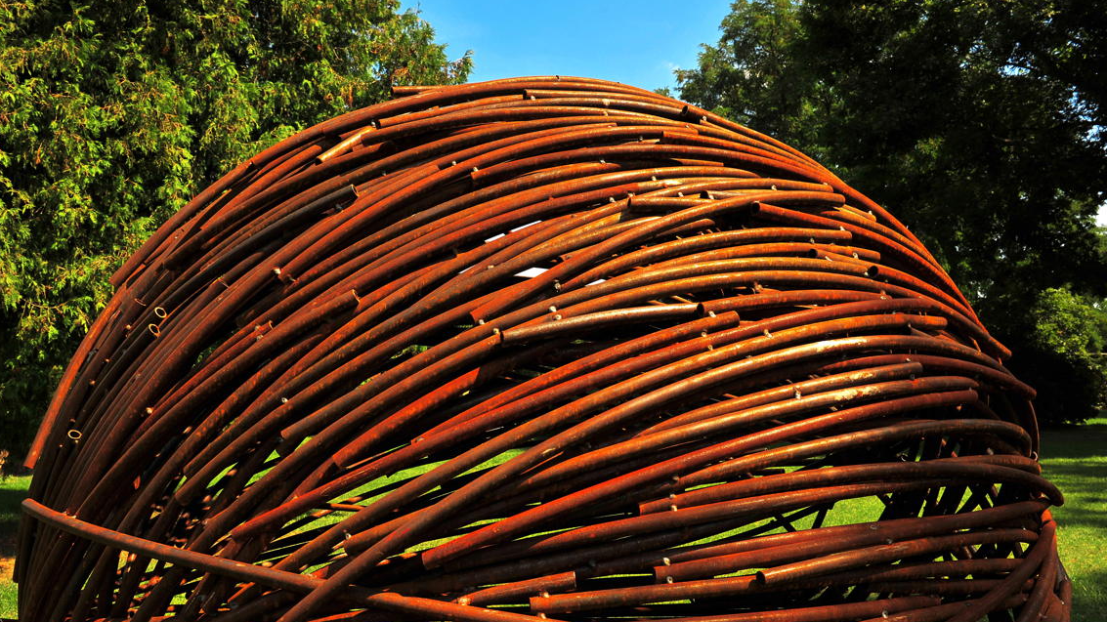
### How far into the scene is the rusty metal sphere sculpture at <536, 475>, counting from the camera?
2.516 m

